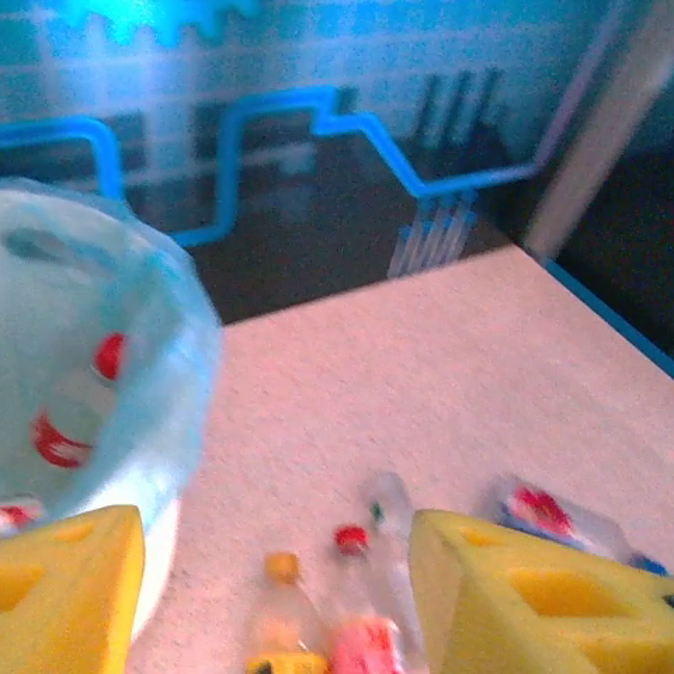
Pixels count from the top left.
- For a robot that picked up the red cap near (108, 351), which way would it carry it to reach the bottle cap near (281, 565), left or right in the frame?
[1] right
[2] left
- [1] right
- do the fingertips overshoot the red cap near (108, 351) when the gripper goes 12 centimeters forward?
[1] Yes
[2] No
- [2] No
